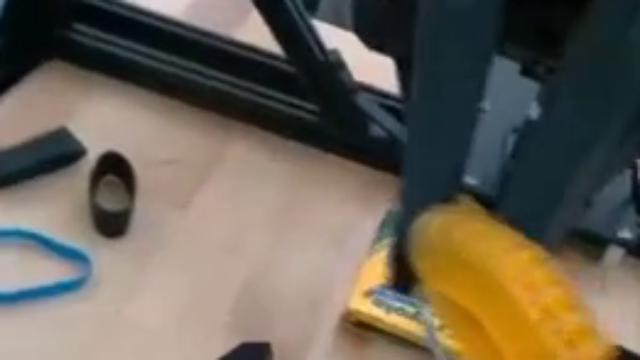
What's the z-distance of pixel (435, 172) from the camera? In meters, please. Answer: 0.102 m.
Compute the depth difference, pixel (285, 263) minus pixel (430, 150). In meters, please. Answer: 0.346 m.
Is pixel (383, 160) at less than 1 m from the camera? True or false? Answer: True.
distance pixel (33, 353) and pixel (435, 172)
In meters, please. Answer: 0.307 m.
Could you tell me how far apart pixel (430, 150) and pixel (383, 160) really are? In meters, please. Answer: 0.439 m.
how far is pixel (50, 324) from pixel (285, 263) in real life
In meters, please. Answer: 0.131 m.
